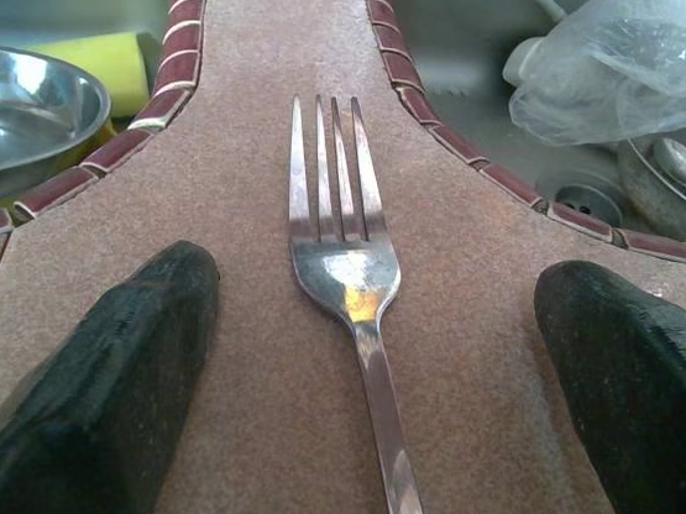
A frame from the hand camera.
which is nearer, the point at (440, 499) or the point at (455, 316) -> the point at (440, 499)
Depth to the steel fork at (346, 266), please. -> about 11.2 cm
Distance of the point at (366, 32) from the lens? -> about 18.4 cm
Could you work out the distance between the steel fork at (346, 266) and the point at (221, 72)? -> about 8.6 cm
how far between the point at (366, 32) and the point at (226, 14) -> about 5.2 cm
